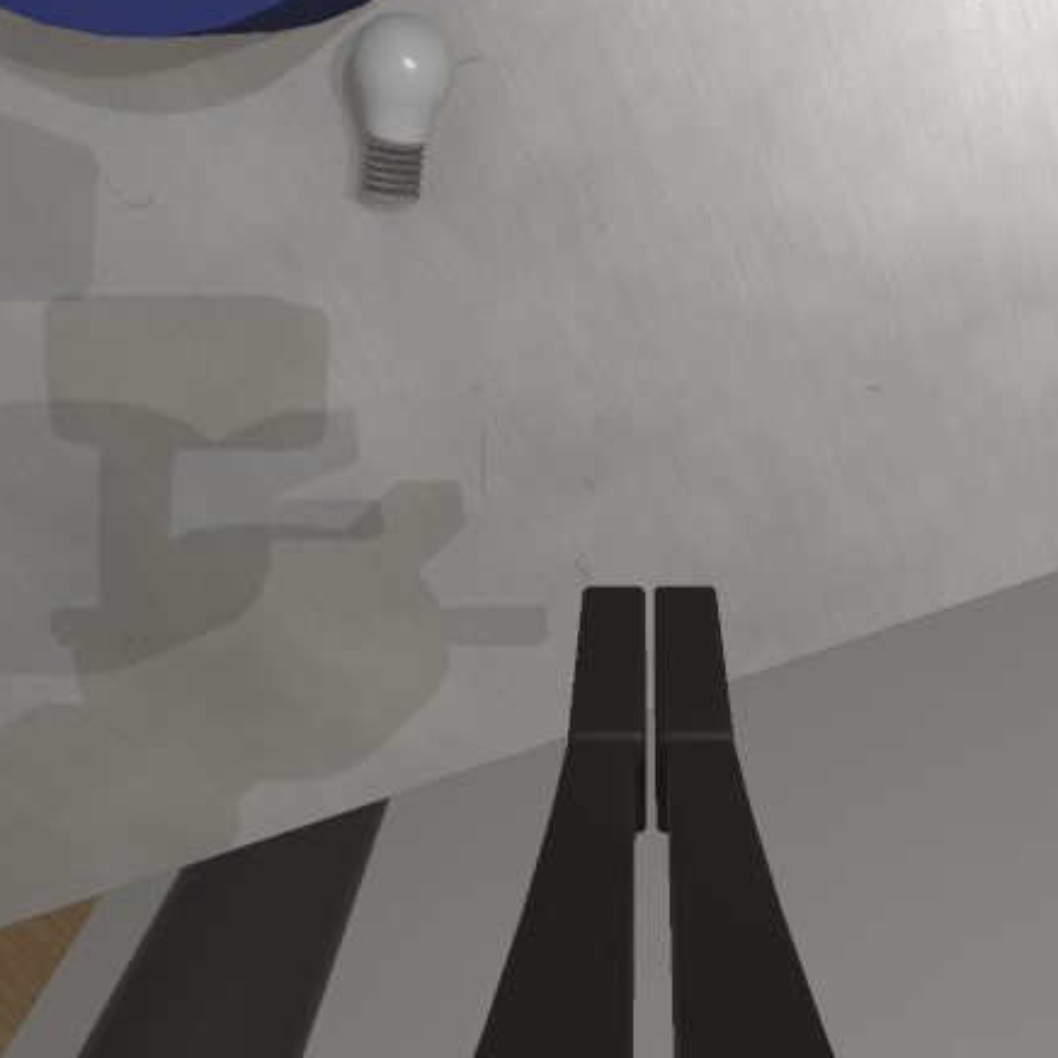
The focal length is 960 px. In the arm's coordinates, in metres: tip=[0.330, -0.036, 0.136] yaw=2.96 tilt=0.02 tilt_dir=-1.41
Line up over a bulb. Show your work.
Bulb: at (399, 98)
Spot straight below the gripper: (651, 317)
Offset right in the picture ≈ -0.048 m
Offset up in the picture ≈ 0.049 m
Picture right, in the arm's axes = (cos(yaw), sin(yaw)) = (cos(2.96), sin(2.96)) = (-0.984, 0.181)
Picture up, in the arm's axes = (-sin(yaw), cos(yaw)) = (-0.181, -0.984)
Move = offset right × picture right + offset up × picture up = -0.048 × (-0.984, 0.181) + 0.049 × (-0.181, -0.984) = (0.038, -0.057) m
New position = tip + move = (0.330, -0.036) + (0.038, -0.057) = (0.368, -0.093) m
Distance to move = √(0.038² + (-0.057)²) = 0.069 m
Lined up already (within 0.02 m)? 0.069 ≥ 0.02, so no
